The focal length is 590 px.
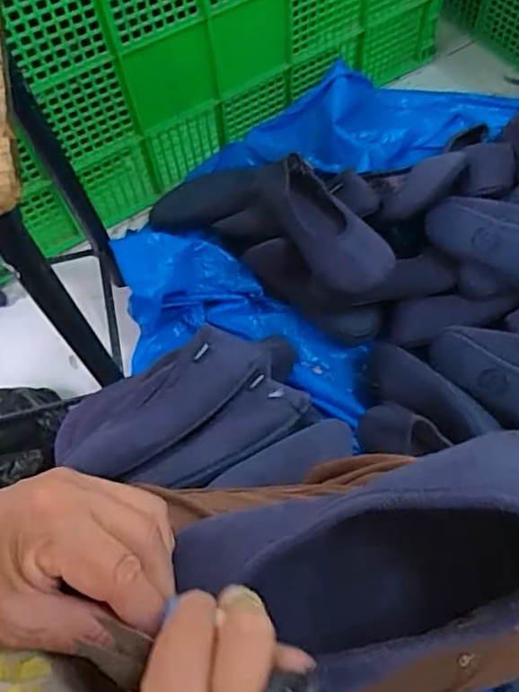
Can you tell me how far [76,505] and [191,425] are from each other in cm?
34.6

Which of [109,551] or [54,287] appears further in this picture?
[54,287]

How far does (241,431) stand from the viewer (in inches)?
24.69

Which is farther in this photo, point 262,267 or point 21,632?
point 262,267

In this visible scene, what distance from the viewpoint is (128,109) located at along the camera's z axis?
887 millimetres

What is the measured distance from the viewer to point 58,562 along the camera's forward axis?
10.25 inches

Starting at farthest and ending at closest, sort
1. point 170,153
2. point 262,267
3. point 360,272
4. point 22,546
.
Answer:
point 170,153, point 262,267, point 360,272, point 22,546

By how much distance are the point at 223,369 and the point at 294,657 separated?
0.409 m

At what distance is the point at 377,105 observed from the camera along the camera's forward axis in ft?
3.485

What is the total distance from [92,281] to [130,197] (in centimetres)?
19.9

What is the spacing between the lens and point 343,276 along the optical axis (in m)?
0.762

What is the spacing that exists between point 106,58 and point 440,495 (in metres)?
0.770

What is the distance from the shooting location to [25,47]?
0.736 m

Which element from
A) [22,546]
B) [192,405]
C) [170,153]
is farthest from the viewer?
[170,153]

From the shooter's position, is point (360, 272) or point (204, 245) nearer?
point (360, 272)

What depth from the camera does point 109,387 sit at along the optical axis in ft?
2.443

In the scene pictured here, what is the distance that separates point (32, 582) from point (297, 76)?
997mm

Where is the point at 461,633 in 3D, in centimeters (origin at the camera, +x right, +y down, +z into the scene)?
(8.5, 11.9, 25.2)

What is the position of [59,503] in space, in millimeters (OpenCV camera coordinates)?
(-86, 67, 265)

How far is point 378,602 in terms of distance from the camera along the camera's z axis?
0.973 ft

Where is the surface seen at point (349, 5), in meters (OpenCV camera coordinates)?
(0.155, -0.583, 0.979)

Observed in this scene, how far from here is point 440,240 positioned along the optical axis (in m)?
0.802

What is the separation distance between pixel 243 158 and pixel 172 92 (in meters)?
0.167
